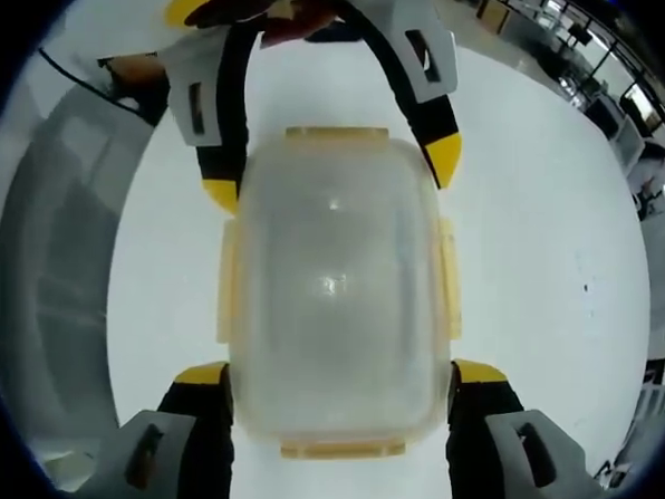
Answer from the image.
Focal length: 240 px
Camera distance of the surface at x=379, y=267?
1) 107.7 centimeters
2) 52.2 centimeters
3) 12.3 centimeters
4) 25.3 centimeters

3)

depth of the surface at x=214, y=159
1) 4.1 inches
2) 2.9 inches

1)

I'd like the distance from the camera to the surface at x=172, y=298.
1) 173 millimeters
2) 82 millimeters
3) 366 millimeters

1)

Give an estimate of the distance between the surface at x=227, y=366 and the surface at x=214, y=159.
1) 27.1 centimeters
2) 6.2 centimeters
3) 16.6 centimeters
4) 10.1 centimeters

4)

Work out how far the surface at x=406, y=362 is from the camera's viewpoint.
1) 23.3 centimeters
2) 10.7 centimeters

2)

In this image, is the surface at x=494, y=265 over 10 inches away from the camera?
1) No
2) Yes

1)

